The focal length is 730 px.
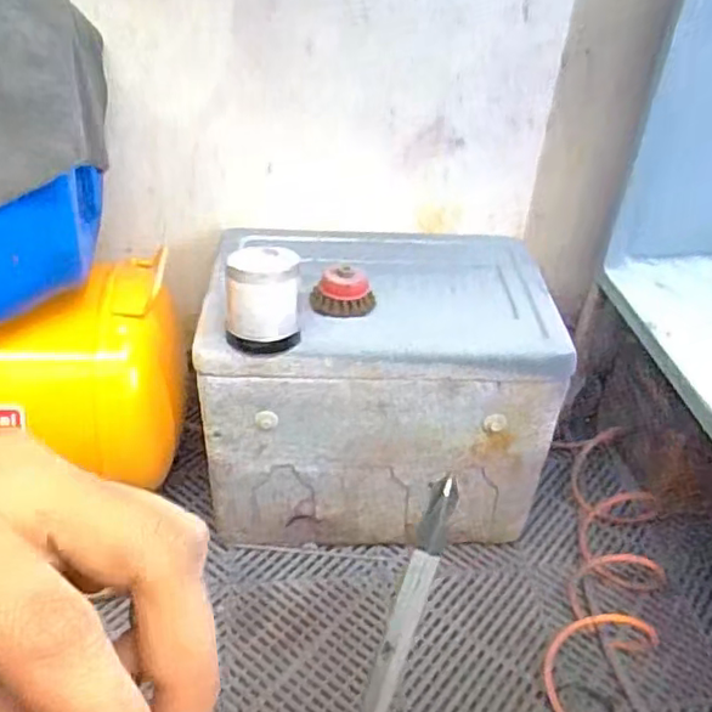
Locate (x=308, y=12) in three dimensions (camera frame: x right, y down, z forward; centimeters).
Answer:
(-6.0, -42.9, 91.4)

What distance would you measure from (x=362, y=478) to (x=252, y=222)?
389mm

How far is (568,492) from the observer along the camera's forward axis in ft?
3.616

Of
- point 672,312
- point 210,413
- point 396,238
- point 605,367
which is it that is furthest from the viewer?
point 605,367

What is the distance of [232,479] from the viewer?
898 millimetres

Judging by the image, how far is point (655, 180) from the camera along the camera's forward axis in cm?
101.4

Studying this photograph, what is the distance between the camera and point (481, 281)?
0.945m

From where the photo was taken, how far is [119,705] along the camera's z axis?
0.472ft

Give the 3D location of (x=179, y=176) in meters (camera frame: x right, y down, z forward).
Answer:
(-0.244, -0.247, 1.008)

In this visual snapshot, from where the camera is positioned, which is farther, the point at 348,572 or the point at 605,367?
the point at 605,367

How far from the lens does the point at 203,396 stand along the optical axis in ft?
2.703

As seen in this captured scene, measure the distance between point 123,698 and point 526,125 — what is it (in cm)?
99.7

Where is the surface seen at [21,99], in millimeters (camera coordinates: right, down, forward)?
(-281, -215, 614)

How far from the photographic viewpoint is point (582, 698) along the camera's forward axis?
33.12 inches

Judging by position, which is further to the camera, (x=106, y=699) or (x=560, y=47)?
(x=560, y=47)

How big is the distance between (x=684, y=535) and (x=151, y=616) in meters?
0.990

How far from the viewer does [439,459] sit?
2.953 ft

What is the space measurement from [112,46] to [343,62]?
0.294 meters

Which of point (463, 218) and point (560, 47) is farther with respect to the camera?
point (463, 218)

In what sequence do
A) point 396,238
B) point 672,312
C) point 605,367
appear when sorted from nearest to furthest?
point 672,312 → point 396,238 → point 605,367

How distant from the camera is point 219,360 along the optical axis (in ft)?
2.612

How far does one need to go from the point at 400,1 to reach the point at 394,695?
833 mm

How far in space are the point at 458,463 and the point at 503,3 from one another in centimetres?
58.7
